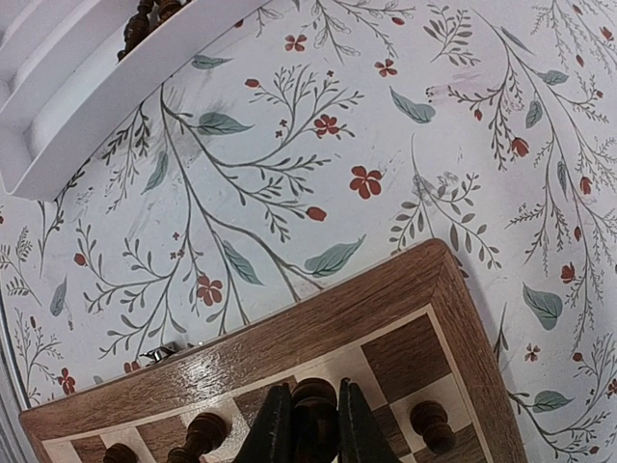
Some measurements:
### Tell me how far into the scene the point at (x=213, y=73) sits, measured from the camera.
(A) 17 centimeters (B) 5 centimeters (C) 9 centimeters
A

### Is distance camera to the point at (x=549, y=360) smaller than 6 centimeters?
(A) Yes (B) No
B

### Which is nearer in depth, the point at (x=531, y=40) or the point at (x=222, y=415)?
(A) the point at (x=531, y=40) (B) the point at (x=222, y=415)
B

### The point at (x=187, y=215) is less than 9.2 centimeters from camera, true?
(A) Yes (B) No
B

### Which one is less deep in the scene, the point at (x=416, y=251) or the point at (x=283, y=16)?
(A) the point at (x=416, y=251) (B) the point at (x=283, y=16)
A

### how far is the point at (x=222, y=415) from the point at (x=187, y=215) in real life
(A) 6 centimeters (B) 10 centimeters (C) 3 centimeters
B

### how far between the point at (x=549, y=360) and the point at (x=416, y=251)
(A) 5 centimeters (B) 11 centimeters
B

